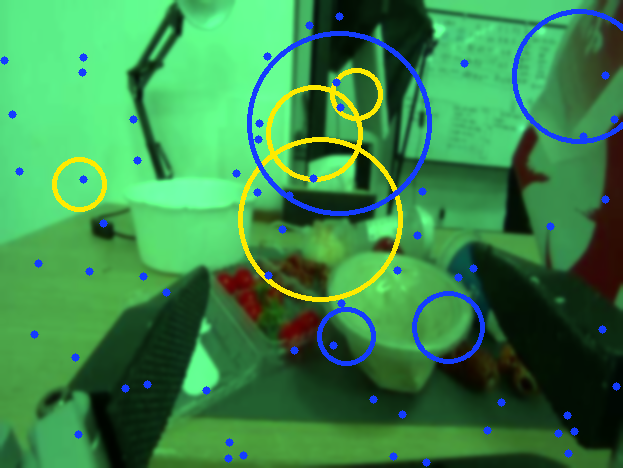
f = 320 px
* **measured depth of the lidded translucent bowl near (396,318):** 36cm
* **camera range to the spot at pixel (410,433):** 27cm
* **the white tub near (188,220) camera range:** 46cm
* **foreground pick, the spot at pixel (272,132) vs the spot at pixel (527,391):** the spot at pixel (527,391)
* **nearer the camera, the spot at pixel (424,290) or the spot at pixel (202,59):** the spot at pixel (424,290)
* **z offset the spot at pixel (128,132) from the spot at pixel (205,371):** 50cm
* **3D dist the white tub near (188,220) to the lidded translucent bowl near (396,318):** 31cm
